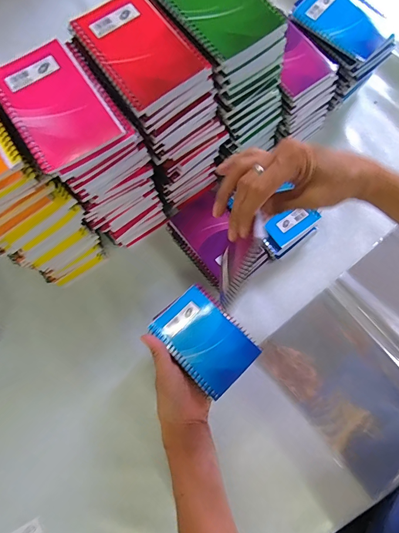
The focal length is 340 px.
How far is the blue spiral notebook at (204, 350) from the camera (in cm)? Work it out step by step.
Endpoints: (168, 305), (238, 378)
Physical size ≈ 12.8 cm
Size in the image = sqrt((238 - 168)^2 + (378 - 305)^2) = 101 px
Distance = focal length * physical size / size in the image = 340 * 12.8 / 101 = 43.1 cm
